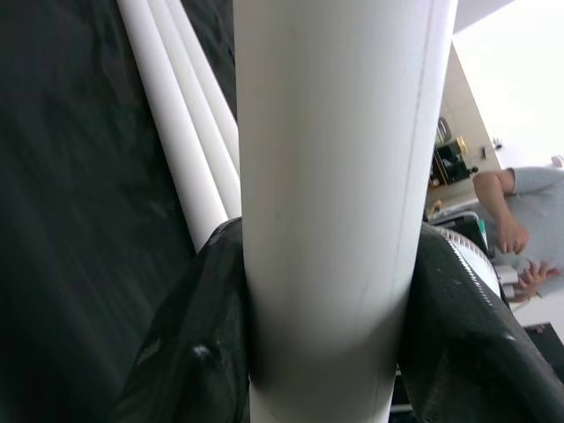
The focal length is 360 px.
[request] Which is further off, the surface at 303,107 or the surface at 115,338? Reply in plain English.
[reply] The surface at 115,338 is farther.
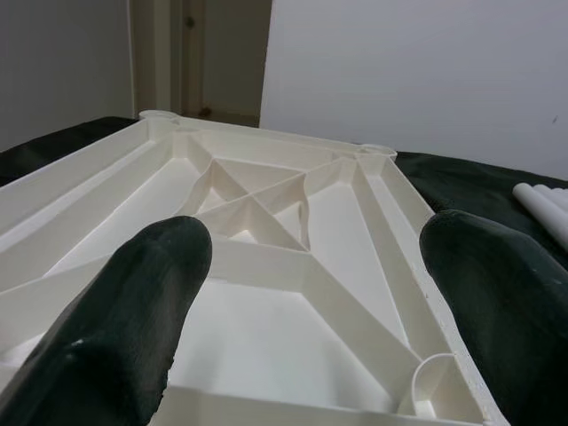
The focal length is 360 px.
[request] Which is further off, the surface at 534,271 or the surface at 408,320? Reply in plain English.
[reply] The surface at 408,320 is farther.
